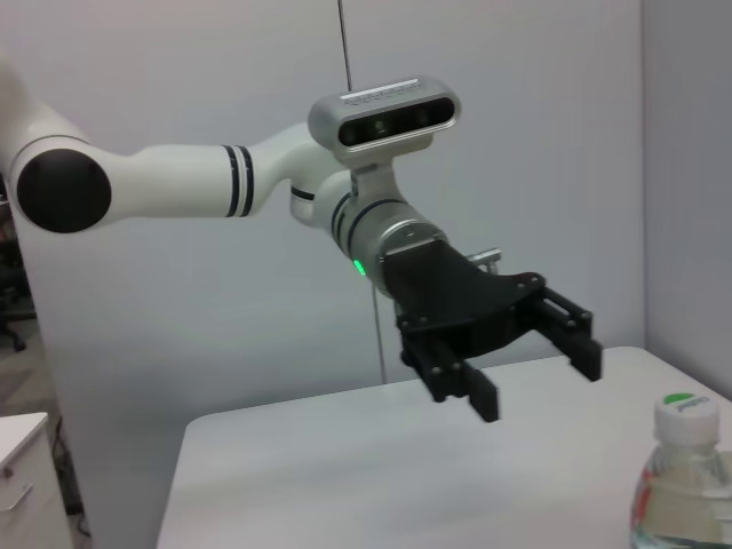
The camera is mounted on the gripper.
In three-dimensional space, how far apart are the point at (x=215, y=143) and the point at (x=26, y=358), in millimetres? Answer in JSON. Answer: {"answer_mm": 2476}
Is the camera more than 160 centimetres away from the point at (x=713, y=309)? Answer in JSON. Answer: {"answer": false}
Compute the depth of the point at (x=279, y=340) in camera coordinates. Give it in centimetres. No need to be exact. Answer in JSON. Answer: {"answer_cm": 90}
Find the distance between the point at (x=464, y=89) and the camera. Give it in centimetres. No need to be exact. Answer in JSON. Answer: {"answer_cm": 85}
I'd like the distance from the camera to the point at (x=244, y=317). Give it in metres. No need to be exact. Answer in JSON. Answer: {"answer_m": 0.89}
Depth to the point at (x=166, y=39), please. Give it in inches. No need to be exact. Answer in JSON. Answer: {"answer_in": 31}
